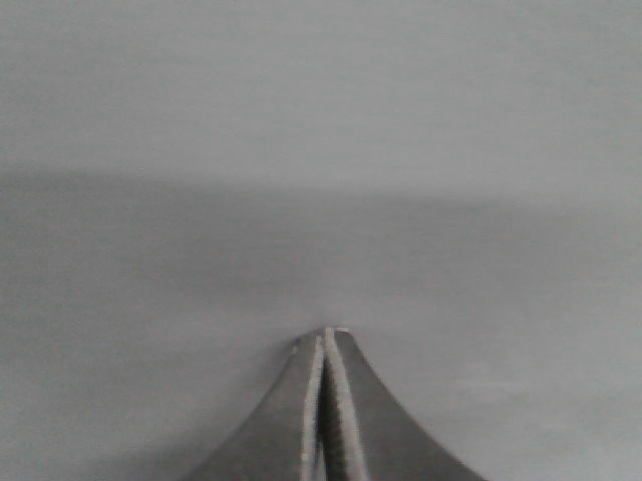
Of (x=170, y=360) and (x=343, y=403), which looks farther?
(x=170, y=360)

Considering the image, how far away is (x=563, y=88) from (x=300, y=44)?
2.64 inches

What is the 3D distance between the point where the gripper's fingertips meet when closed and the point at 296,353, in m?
0.019

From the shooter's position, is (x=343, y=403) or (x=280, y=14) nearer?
(x=343, y=403)

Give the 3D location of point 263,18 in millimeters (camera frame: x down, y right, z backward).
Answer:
(-46, -13, -106)

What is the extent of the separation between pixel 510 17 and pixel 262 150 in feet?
0.226

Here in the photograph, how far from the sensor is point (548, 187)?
0.395 feet

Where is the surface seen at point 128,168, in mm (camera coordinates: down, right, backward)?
(-13, -40, -102)

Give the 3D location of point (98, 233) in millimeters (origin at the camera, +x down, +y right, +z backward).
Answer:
(1, -47, -102)

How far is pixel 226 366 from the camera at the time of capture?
0.354 ft

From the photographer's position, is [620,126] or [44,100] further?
[620,126]

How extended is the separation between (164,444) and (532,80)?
0.120 metres

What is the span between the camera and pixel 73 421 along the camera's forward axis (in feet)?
0.340

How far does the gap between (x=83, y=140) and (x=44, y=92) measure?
1.1cm

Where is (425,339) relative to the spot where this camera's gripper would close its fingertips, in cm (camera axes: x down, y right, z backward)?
(-0.6, 2.4, -0.1)

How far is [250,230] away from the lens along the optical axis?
10.6 cm

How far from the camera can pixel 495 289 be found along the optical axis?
12.1cm

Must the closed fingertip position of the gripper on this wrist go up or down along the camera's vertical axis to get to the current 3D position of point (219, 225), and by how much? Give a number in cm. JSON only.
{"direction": "up", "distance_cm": 3.3}

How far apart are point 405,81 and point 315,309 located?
0.186 feet

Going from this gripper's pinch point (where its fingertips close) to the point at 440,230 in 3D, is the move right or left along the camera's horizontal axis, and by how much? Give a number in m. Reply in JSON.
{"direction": "right", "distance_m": 0.027}

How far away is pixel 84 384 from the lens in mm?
103

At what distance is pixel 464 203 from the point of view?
11.6 cm

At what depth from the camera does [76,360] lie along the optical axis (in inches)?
4.04

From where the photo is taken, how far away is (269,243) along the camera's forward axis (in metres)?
0.107

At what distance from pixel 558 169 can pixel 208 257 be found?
0.087 metres
